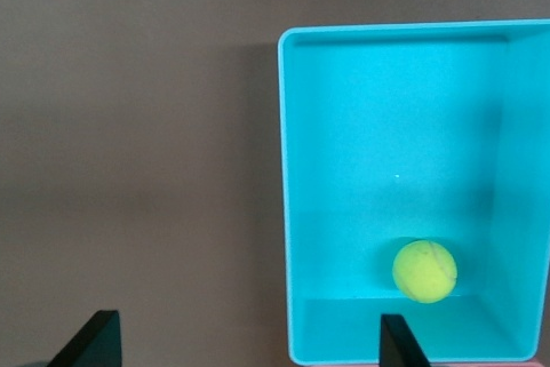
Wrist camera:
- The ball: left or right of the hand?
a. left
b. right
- b
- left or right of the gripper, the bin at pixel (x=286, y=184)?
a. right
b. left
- a
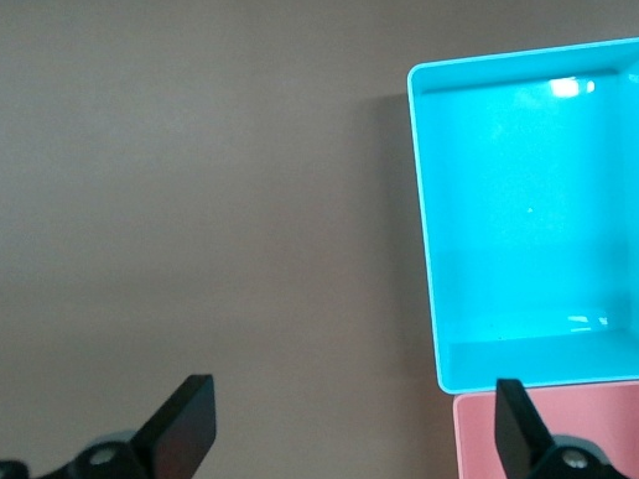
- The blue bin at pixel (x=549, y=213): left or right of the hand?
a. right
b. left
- a
